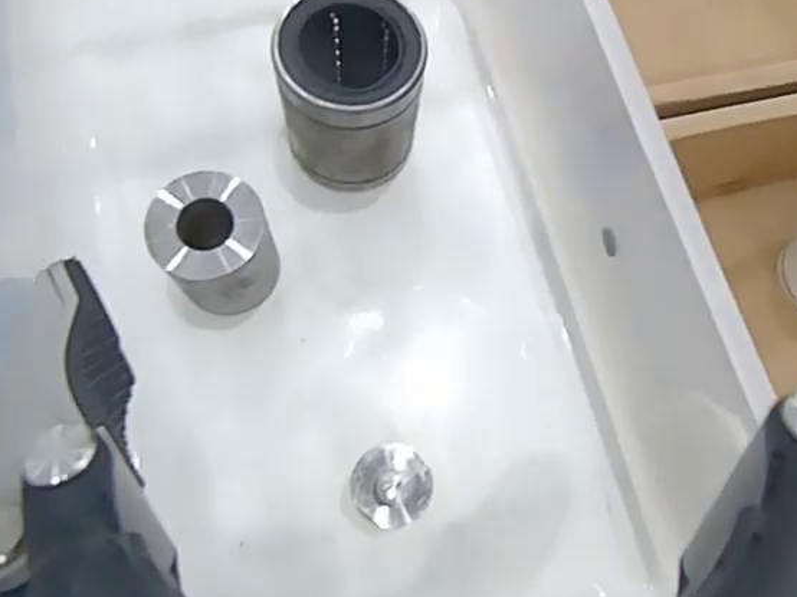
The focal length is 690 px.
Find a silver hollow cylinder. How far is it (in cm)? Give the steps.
Position in the image: (209, 236)
Edges: (174, 280), (260, 201)
Size in pixels = sqrt((260 - 174)**2 + (280 - 201)**2) = 117 px
Actual size ~ 3.6 cm
Depth = focal length * actual size / size in pixels = 690 * 3.6 / 117 = 21.2 cm
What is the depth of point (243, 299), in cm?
24.8
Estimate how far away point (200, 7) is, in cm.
29.4
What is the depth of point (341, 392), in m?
0.257
